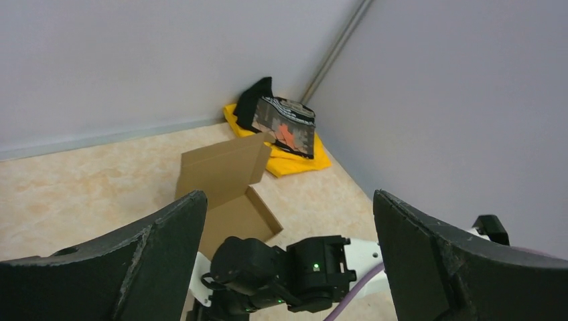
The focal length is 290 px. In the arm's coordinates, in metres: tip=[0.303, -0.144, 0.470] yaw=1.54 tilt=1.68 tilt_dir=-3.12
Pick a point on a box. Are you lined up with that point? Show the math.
Box: at (224, 166)
Spot straight below the gripper: below the image
Offset right in the image ≈ -0.007 m
Offset up in the image ≈ 0.317 m
Image right, in the arm's axes = (cos(yaw), sin(yaw)) = (cos(1.54), sin(1.54)) = (0.031, 1.000)
Image up, in the arm's axes = (-sin(yaw), cos(yaw)) = (-1.000, 0.031)
Move = offset right × image right + offset up × image up = -0.007 × (0.031, 1.000) + 0.317 × (-1.000, 0.031) = (-0.317, 0.003) m
New position = tip + move = (0.303, -0.144) + (-0.317, 0.003) = (-0.014, -0.141) m
Length of the move = √((-0.317)² + 0.003²) = 0.317 m
Lined up (within 0.02 m)? 0.317 ≥ 0.02, so no
